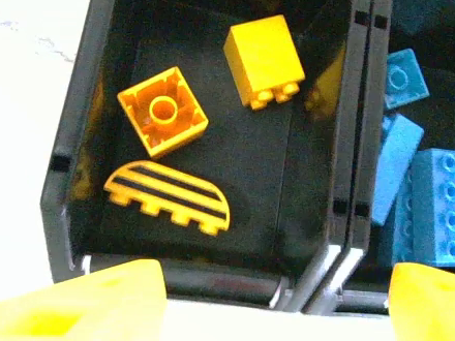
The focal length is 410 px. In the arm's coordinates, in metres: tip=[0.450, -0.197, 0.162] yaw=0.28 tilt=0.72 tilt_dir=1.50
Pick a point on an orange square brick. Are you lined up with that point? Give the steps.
Orange square brick: at (161, 111)
Where the gripper would land if lowered vertically: (206, 245)
Error right in the picture ≈ -0.029 m
Error up in the picture ≈ 0.069 m
Picture right, in the arm's axes = (cos(yaw), sin(yaw)) = (cos(0.28), sin(0.28)) = (0.961, 0.276)
Picture up, in the arm's axes = (-sin(yaw), cos(yaw)) = (-0.276, 0.961)
Move = error right × picture right + error up × picture up = -0.029 × (0.961, 0.276) + 0.069 × (-0.276, 0.961) = (-0.047, 0.058) m
New position = tip + move = (0.450, -0.197) + (-0.047, 0.058) = (0.403, -0.139) m
Distance to move = √((-0.047)² + 0.058²) = 0.075 m
Lined up (within 0.02 m)? 0.075 ≥ 0.02, so no
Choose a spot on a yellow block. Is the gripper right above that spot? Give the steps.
Yellow block: at (265, 61)
Where the gripper would land if lowered vertically: (206, 245)
Error right in the picture ≈ 0.024 m
Error up in the picture ≈ 0.101 m
Picture right, in the arm's axes = (cos(yaw), sin(yaw)) = (cos(0.28), sin(0.28)) = (0.961, 0.276)
Picture up, in the arm's axes = (-sin(yaw), cos(yaw)) = (-0.276, 0.961)
Move = error right × picture right + error up × picture up = 0.024 × (0.961, 0.276) + 0.101 × (-0.276, 0.961) = (-0.005, 0.104) m
New position = tip + move = (0.450, -0.197) + (-0.005, 0.104) = (0.445, -0.093) m
Distance to move = √((-0.005)² + 0.104²) = 0.104 m
Lined up (within 0.02 m)? 0.104 ≥ 0.02, so no
